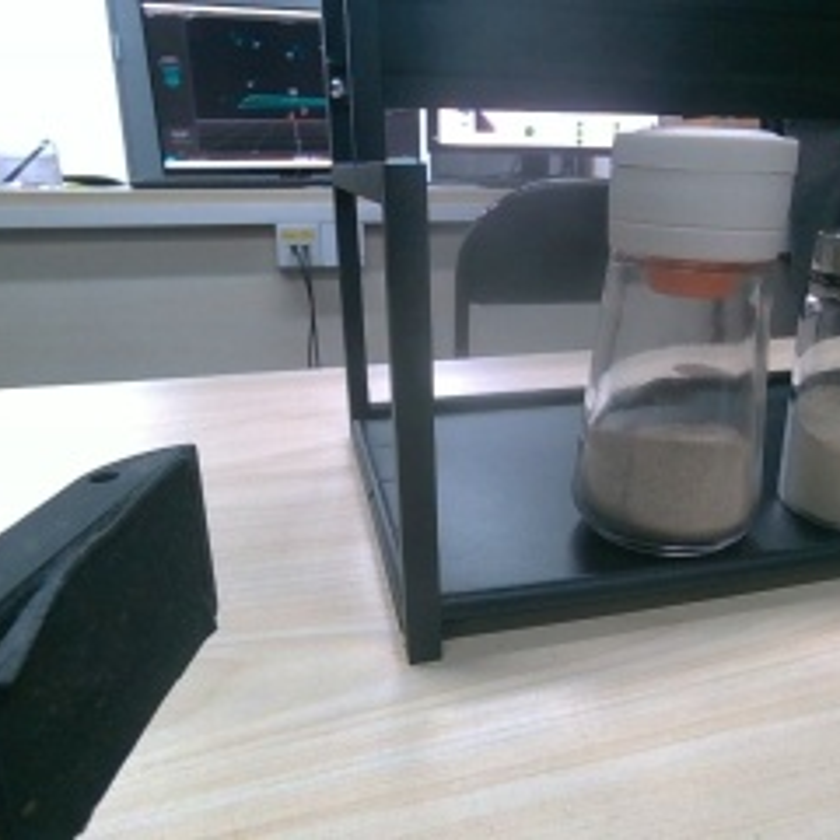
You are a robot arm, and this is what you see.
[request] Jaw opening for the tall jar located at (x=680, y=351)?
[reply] 0.070 m.
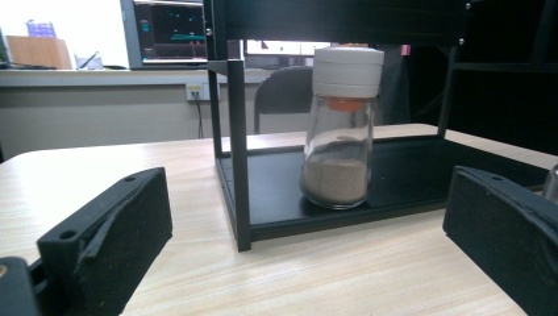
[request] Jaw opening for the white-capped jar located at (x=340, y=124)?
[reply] 0.073 m.
